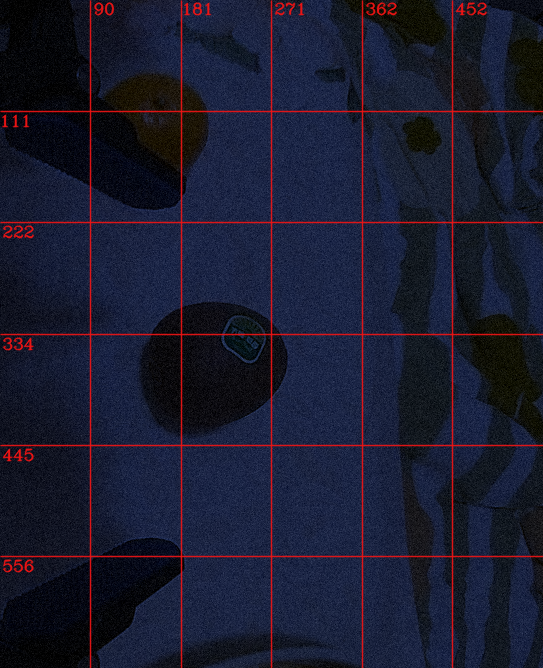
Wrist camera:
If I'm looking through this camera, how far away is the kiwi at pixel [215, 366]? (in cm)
16.6

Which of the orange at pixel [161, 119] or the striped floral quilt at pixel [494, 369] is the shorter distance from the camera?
orange

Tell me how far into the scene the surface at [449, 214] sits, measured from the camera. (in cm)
60.1

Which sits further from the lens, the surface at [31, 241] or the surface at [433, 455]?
surface at [433, 455]

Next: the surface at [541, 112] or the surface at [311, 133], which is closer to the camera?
surface at [311, 133]

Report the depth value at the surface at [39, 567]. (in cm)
14.8

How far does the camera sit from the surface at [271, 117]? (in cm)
26.0

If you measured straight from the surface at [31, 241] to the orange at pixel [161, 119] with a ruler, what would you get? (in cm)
8.2

